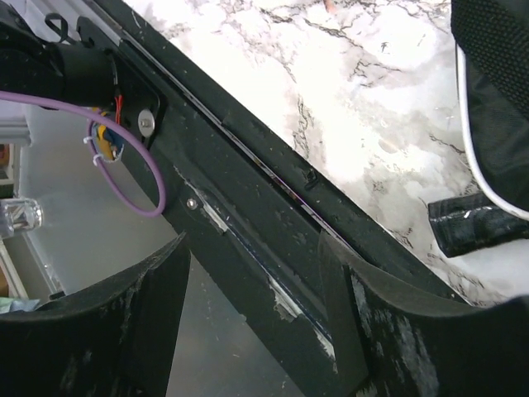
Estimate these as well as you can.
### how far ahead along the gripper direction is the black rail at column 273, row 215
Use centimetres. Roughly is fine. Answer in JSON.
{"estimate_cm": 8}

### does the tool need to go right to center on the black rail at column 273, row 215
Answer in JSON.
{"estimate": true}

